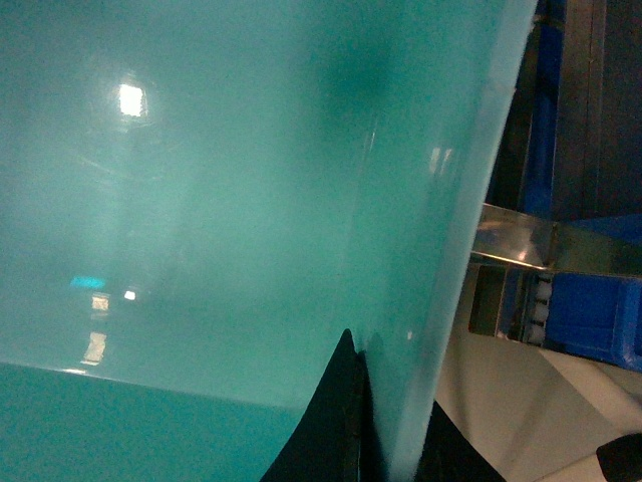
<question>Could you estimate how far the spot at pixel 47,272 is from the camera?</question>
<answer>16.8 cm</answer>
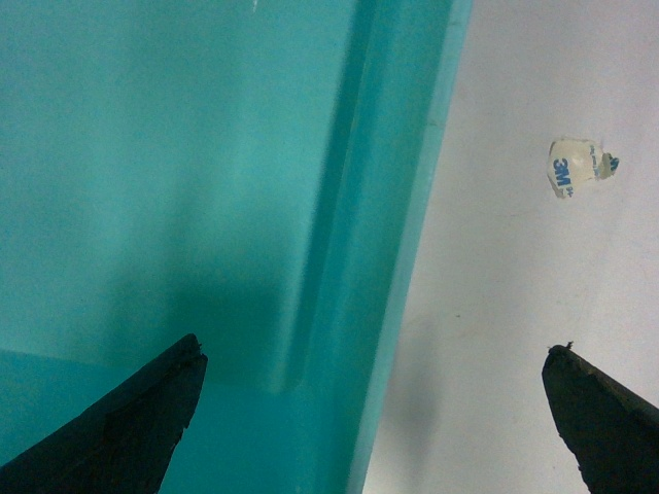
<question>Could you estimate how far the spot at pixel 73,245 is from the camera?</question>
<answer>17.4 cm</answer>
